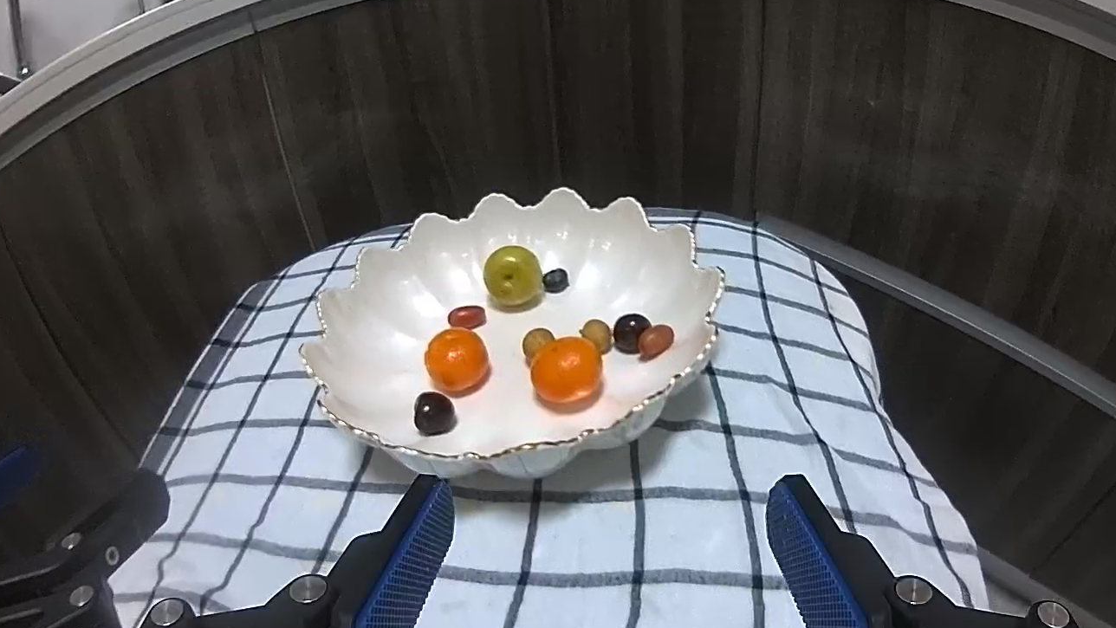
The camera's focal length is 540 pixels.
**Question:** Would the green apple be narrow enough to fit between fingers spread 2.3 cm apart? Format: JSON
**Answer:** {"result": false}

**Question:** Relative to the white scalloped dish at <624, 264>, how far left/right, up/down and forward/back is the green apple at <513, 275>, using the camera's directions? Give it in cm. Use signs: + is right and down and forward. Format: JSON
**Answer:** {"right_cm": -8.7, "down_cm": 1.1, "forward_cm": -1.9}

